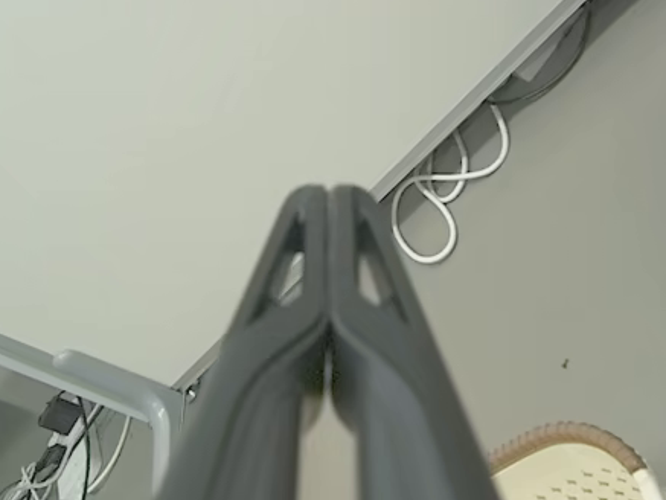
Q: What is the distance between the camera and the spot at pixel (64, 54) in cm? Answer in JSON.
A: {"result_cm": 72.5}
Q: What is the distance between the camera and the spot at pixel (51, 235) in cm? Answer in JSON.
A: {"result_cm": 87.6}
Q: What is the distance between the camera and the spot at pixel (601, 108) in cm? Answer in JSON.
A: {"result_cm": 74.9}
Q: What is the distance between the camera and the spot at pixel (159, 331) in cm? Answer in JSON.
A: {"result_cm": 100.3}
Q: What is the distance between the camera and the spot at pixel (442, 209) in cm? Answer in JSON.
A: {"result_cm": 88.2}
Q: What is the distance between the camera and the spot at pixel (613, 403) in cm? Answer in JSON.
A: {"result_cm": 60.6}
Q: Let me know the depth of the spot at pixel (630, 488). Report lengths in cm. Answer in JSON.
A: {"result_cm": 48.5}
